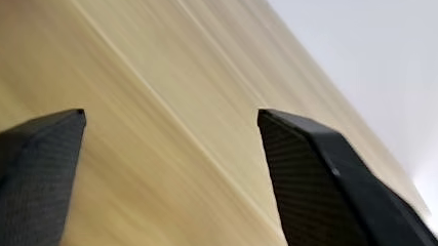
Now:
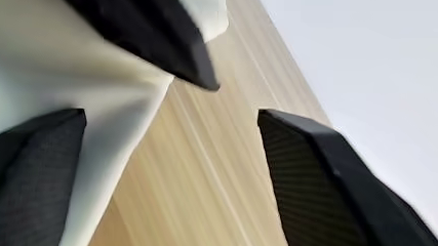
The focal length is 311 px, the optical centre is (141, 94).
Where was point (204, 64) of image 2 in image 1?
moved
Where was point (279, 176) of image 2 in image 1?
on the gripper
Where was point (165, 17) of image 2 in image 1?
moved
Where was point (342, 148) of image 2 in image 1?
on the gripper
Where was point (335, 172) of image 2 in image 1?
on the gripper
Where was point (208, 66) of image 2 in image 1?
moved
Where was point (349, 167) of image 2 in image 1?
on the gripper
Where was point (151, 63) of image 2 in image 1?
moved
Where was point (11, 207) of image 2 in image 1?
on the gripper
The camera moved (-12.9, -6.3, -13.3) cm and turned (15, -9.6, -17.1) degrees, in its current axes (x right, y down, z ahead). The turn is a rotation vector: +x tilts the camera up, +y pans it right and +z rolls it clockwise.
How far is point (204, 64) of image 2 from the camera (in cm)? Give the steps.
In image 1: it moved, so can't triangulate
Estimated depth ≈ 11.1 cm
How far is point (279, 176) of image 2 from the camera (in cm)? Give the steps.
In image 1: it moves with the camera, so can't triangulate
Estimated depth ≈ 8.6 cm
